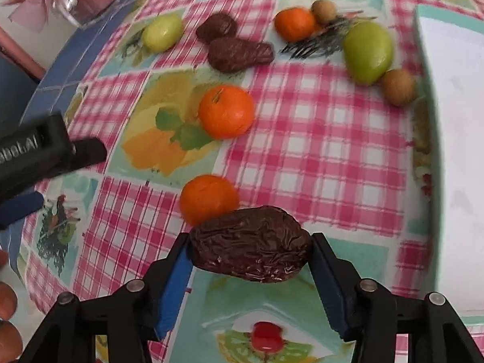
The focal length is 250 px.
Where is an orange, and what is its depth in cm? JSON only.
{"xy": [207, 198], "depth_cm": 13.5}
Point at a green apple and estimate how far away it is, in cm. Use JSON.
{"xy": [162, 31], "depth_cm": 21.8}
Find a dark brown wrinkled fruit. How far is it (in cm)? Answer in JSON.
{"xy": [250, 240], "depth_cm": 10.0}
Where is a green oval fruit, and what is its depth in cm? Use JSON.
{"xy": [369, 51], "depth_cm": 13.5}
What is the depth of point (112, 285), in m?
0.16
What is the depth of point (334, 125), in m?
0.15
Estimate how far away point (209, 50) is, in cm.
18.4
